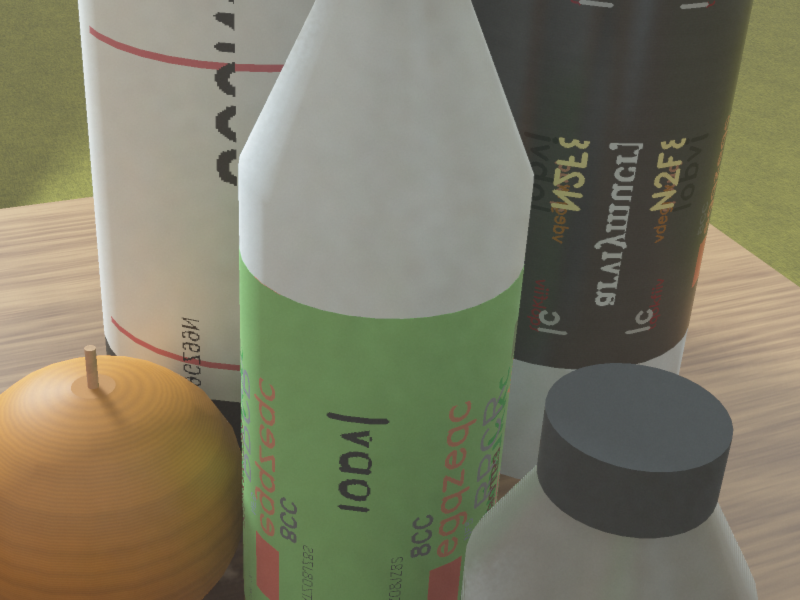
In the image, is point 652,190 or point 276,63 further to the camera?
point 652,190

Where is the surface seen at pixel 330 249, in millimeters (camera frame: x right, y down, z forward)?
(-12, -9, 222)

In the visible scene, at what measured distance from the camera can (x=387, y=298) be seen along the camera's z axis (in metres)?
0.225

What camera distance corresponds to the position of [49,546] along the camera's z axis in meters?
0.261

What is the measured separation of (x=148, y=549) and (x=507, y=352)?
0.291 ft

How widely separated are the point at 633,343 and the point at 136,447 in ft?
0.463

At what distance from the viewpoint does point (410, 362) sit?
23.3 cm

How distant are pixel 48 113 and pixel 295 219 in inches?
84.51

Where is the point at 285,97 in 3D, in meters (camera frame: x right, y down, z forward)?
(-0.021, -0.037, 0.226)

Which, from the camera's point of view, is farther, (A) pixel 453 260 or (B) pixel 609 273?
(B) pixel 609 273

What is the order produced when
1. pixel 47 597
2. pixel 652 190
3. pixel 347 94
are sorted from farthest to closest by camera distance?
pixel 652 190 > pixel 47 597 > pixel 347 94

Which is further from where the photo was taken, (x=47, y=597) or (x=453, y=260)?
(x=47, y=597)

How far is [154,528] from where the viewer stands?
0.266 metres

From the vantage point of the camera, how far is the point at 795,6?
3.106 metres

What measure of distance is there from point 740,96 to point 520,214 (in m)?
2.416

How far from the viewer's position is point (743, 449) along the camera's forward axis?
379 mm

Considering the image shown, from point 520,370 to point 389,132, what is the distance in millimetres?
140

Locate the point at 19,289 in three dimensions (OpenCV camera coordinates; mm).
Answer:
(-135, -4, 439)

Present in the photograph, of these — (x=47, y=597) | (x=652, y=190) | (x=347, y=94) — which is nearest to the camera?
(x=347, y=94)

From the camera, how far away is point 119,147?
0.968ft

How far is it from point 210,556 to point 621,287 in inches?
5.02

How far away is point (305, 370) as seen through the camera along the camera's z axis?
0.237m

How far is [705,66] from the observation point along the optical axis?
0.993ft
